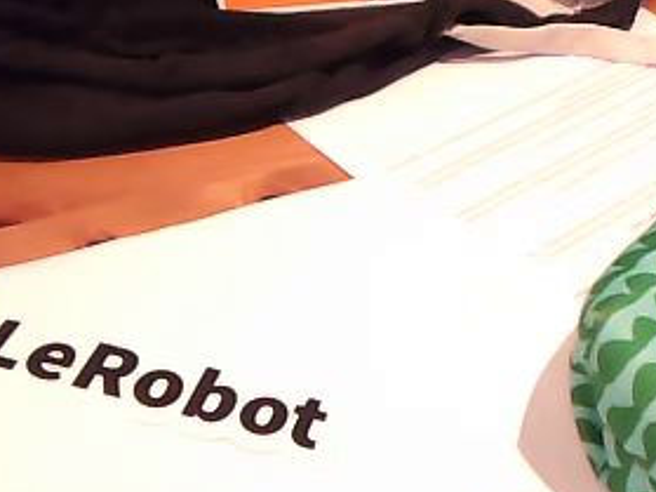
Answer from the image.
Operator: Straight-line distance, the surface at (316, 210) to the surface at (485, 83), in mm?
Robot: 118 mm
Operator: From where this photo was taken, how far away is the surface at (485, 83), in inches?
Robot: 19 in
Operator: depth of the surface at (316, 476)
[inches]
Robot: 13 in
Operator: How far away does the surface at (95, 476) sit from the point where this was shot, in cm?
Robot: 32 cm
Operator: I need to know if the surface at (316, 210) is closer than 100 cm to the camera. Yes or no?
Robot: Yes
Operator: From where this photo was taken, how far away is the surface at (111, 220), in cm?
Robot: 40 cm
